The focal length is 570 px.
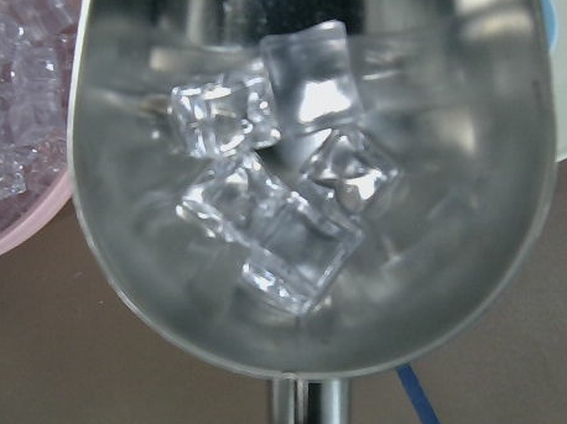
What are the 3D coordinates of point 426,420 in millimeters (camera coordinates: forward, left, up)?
(343, -86, -126)

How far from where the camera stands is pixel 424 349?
0.125m

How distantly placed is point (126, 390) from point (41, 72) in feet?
0.609

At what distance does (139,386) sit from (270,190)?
0.240 metres

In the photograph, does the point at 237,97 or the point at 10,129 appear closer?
the point at 237,97

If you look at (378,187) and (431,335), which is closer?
(431,335)

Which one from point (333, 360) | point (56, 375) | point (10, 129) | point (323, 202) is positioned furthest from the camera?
point (56, 375)

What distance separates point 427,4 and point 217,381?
10.00 inches

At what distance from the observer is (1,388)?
32.7cm

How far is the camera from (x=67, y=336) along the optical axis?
0.336m

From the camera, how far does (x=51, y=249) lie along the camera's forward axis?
34.5 centimetres

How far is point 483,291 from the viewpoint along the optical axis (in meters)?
0.119

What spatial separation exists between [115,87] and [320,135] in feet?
0.169

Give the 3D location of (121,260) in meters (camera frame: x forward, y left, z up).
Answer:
(0.121, 0.035, -0.010)

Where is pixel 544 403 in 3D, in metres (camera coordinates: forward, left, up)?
(0.351, -0.158, -0.117)

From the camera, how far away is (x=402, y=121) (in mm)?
146

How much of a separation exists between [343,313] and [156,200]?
50 mm

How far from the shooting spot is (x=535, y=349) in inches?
14.07

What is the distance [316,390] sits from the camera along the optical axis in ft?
0.363

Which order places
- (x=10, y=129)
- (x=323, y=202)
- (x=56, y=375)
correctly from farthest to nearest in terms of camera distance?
(x=56, y=375), (x=10, y=129), (x=323, y=202)

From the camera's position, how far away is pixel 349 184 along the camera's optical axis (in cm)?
13.9

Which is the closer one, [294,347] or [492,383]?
[294,347]

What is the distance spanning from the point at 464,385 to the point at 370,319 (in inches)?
10.19
